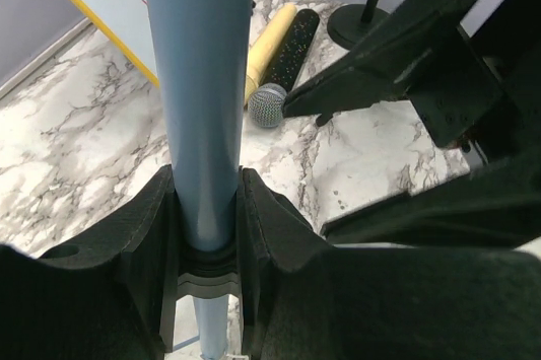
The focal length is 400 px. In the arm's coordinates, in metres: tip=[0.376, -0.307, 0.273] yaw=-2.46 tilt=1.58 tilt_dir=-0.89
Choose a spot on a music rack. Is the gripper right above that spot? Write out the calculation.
Music rack: at (194, 31)
Where the gripper would land: (213, 342)
Offset right in the image ≈ -0.001 m
Offset up in the image ≈ -0.025 m (measured parallel to the ground, though from here the point appears above the landing spot)
Image right, in the arm's axes = (cos(yaw), sin(yaw)) = (cos(-2.46), sin(-2.46)) = (-0.777, -0.630)
Image up, in the arm's axes = (-sin(yaw), cos(yaw)) = (0.630, -0.777)
Move = offset right * image right + offset up * image up = -0.001 * (-0.777, -0.630) + (-0.025) * (0.630, -0.777) = (-0.015, 0.020) m
Goal = tip + move = (0.376, -0.307) + (-0.015, 0.020) = (0.361, -0.287) m
Length of the move = sqrt((-0.015)^2 + 0.020^2) = 0.025 m
Lined up (within 0.02 m)? 0.025 >= 0.02, so no
